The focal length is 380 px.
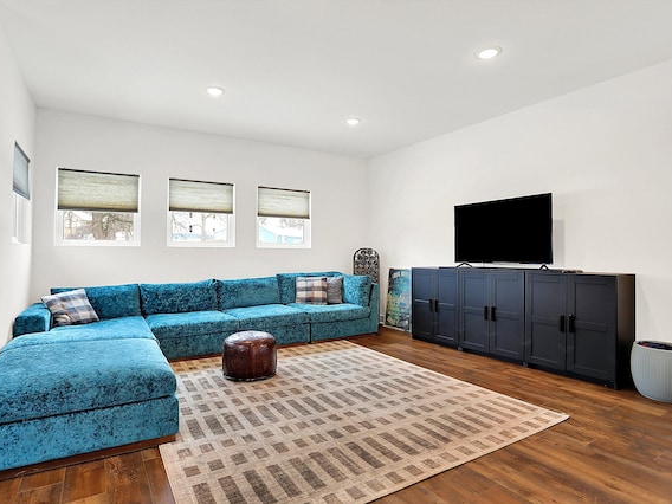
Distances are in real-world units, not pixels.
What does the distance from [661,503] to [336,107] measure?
4.08 m

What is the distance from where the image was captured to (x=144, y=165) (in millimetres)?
4820

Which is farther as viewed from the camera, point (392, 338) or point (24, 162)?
point (392, 338)

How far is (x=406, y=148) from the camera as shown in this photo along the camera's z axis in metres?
5.95

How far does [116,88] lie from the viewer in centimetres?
376

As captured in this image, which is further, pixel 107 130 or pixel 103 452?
pixel 107 130

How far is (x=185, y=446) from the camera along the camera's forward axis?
2248mm

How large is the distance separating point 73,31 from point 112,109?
1.64 meters

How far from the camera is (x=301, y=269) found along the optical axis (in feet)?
19.8

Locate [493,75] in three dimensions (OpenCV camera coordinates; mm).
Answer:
(1474, -1654, 3549)

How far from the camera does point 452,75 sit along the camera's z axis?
354cm

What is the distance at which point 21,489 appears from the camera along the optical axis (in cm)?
183

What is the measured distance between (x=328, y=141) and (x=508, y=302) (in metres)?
3.35

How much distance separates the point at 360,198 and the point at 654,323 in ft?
14.3

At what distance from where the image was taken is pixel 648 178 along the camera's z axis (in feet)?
11.2

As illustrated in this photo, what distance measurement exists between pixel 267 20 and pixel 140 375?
8.30 ft

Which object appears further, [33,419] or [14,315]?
[14,315]

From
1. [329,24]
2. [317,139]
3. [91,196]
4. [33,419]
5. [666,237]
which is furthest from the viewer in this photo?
[317,139]

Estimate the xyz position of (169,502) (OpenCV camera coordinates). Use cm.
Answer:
(-77, 116, 174)

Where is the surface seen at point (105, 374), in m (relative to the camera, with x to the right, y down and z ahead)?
(-1.34, 0.71, 2.18)

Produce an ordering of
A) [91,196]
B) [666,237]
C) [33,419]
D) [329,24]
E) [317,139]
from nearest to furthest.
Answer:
[33,419], [329,24], [666,237], [91,196], [317,139]

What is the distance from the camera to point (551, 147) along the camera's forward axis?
13.5 feet

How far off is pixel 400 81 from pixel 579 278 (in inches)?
98.5
